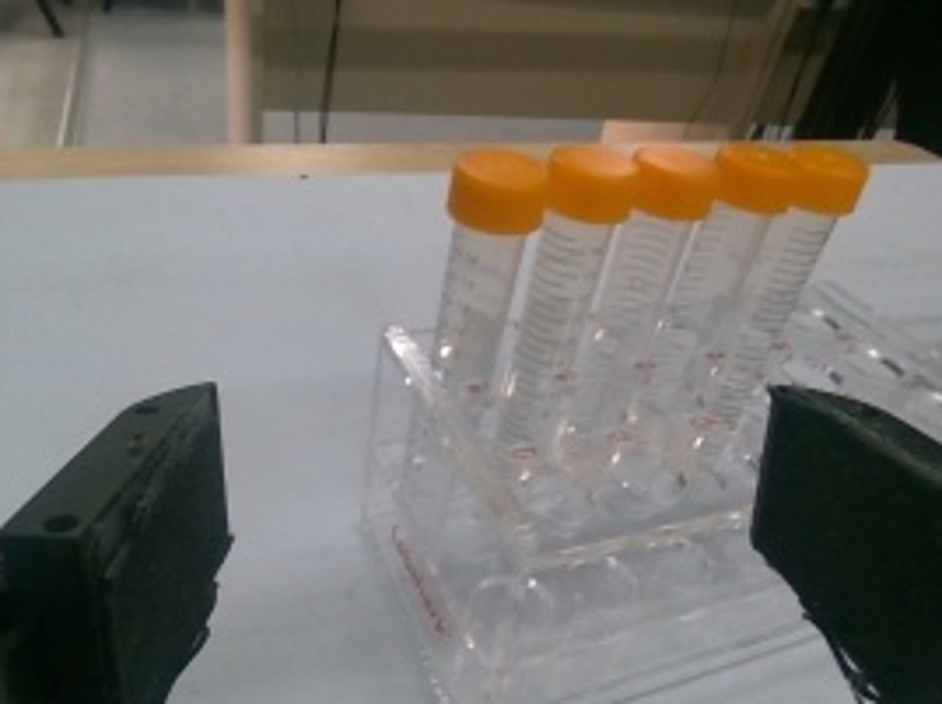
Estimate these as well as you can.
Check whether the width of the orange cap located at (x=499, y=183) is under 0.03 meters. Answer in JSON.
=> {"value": true}
